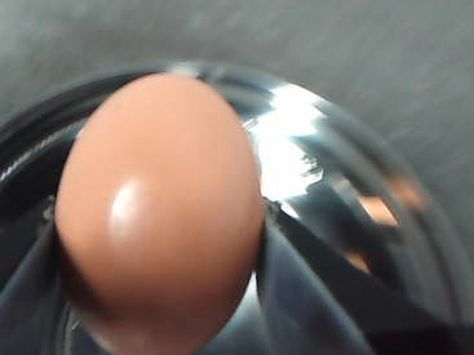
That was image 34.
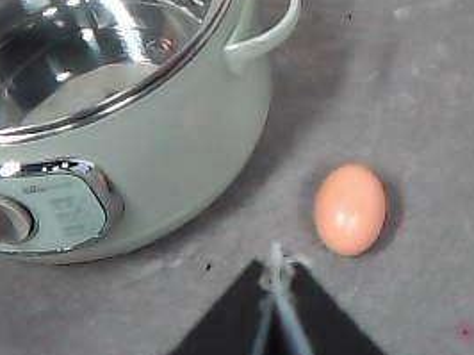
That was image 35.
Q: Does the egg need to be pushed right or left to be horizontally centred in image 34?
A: Right.
